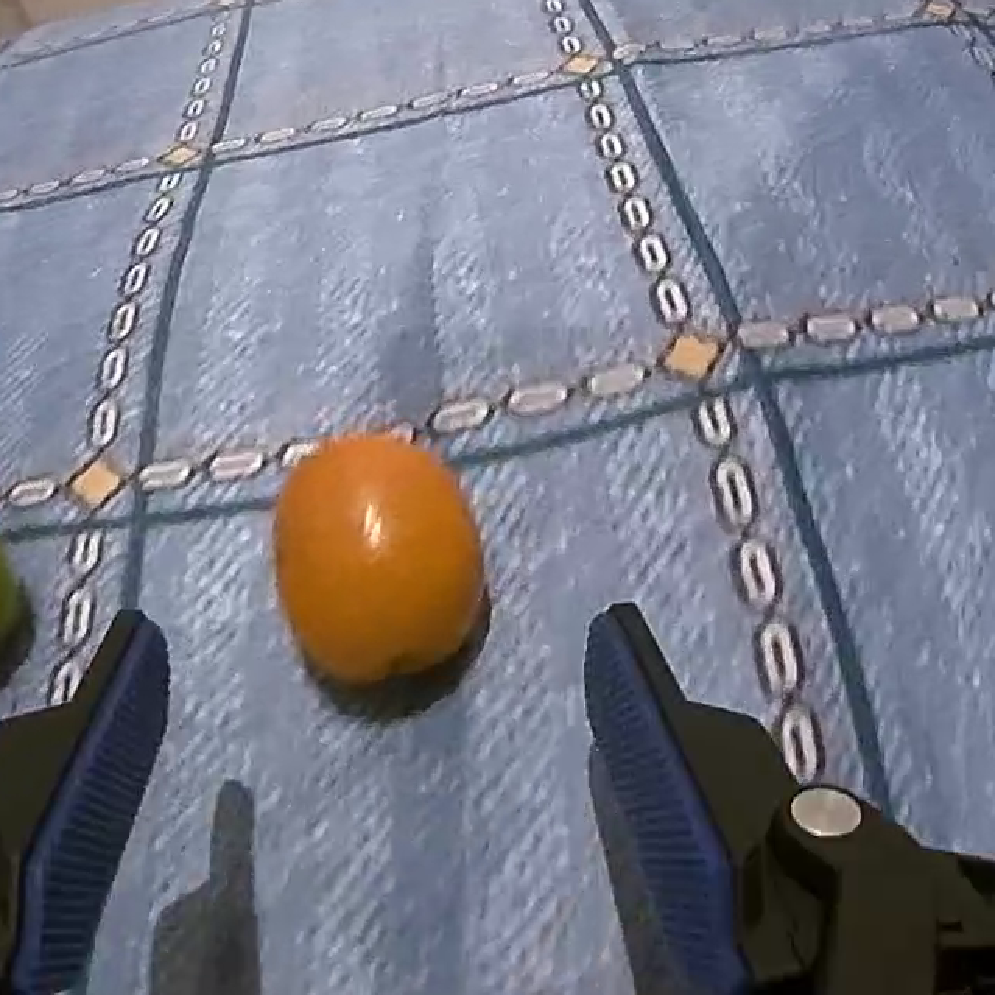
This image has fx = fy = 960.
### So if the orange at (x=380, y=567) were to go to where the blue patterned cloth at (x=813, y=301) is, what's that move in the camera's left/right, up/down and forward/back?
right 90 millimeters, then up 44 millimeters, then forward 44 millimeters

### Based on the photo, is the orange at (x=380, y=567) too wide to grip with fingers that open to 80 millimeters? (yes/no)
no

